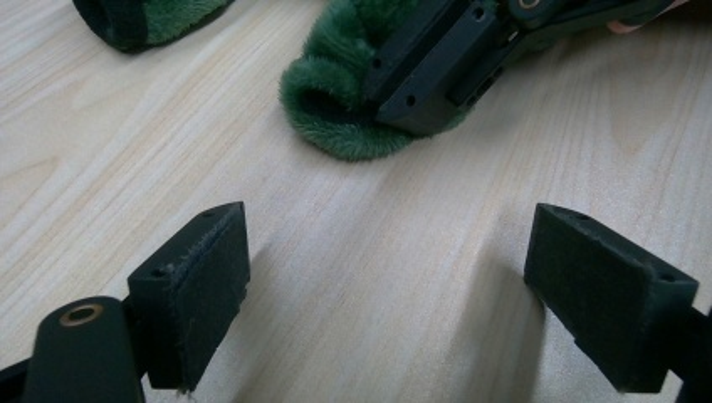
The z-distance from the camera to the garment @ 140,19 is 133 mm.
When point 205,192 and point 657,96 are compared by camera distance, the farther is point 657,96.
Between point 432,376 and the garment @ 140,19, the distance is 154 mm.
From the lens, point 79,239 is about 107 mm away.
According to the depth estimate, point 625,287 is 60 mm from the camera.
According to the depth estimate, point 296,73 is 108 mm from the camera.
